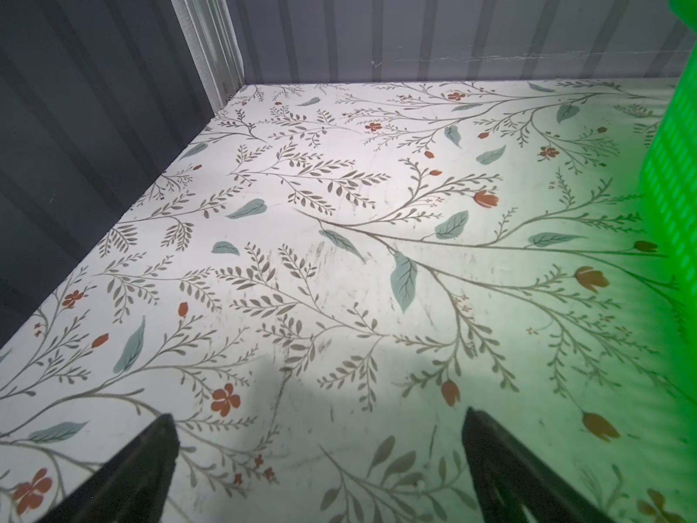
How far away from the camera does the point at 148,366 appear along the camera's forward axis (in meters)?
0.151

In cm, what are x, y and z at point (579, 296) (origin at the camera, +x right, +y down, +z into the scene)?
(11.7, 1.7, 16.3)

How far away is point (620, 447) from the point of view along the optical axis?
0.123 meters

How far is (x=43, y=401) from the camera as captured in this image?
141mm

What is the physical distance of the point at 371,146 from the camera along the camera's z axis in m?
0.265

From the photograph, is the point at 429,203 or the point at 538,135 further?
the point at 538,135

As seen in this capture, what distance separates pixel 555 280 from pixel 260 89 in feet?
1.175

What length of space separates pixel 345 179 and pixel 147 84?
25.2cm

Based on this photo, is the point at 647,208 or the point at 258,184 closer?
the point at 647,208

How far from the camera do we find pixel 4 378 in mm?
150

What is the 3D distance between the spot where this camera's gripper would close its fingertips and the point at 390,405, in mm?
53

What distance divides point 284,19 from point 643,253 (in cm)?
40.5

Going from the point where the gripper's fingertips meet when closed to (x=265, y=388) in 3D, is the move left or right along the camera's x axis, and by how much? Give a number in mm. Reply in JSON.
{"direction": "left", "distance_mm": 32}

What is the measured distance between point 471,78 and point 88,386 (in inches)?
17.66

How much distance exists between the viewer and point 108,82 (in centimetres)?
25.8

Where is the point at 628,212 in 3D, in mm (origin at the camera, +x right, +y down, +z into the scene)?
(168, -28, 195)

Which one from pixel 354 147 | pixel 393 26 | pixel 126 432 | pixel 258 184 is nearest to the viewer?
pixel 126 432

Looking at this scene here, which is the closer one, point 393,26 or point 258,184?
point 258,184

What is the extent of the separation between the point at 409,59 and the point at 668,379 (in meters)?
0.361

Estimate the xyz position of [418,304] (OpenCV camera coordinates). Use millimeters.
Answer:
(37, 22, 166)

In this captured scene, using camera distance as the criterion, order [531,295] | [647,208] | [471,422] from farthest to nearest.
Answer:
[647,208], [531,295], [471,422]

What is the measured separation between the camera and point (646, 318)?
15.4 centimetres

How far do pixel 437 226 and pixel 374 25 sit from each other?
10.85 inches

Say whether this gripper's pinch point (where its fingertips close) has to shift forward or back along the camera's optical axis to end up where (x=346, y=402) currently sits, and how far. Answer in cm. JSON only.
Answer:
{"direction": "forward", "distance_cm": 4.4}

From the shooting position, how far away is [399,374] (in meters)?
0.144

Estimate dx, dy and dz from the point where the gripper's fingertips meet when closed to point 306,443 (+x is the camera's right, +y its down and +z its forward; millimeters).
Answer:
(-9, 24, 35)

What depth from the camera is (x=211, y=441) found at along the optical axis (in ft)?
0.424
